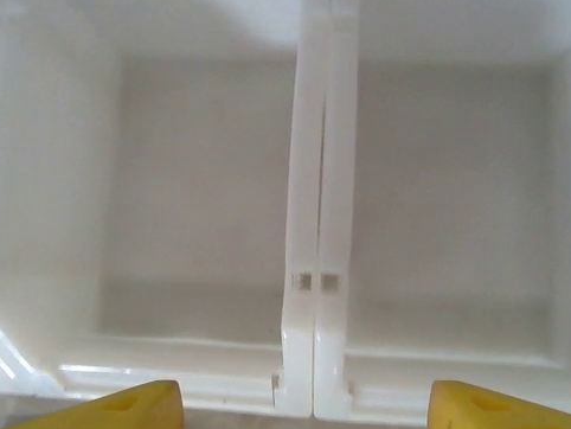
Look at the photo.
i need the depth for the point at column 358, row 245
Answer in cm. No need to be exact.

23

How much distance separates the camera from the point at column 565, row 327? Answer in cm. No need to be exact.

20

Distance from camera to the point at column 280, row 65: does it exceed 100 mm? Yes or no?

Yes.

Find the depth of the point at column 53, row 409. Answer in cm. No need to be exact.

23

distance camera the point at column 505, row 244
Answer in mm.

220

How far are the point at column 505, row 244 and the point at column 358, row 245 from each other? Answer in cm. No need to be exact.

7

